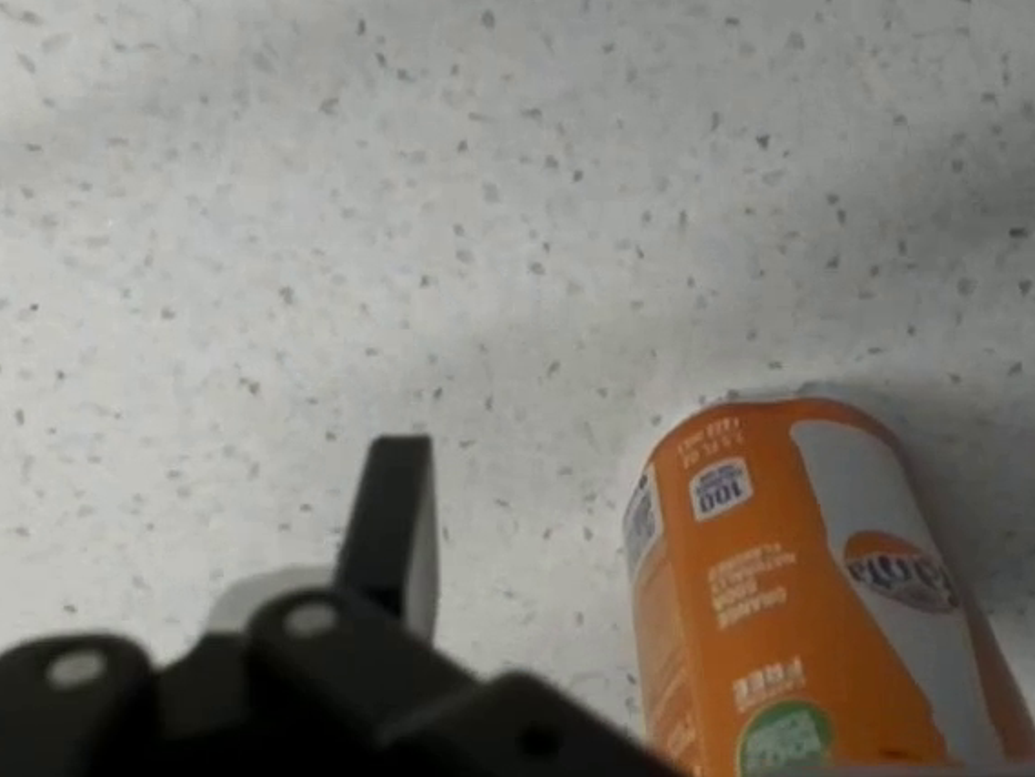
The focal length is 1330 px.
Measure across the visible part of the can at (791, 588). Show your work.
Real size ≈ 5.3 cm
Edge pixels: (631, 603), (954, 574)
Apparent size = √((954 - 631)² + (603 - 574)²) = 324 px
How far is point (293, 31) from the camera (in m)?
0.217
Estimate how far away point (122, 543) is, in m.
0.262
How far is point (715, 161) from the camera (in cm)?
22.8
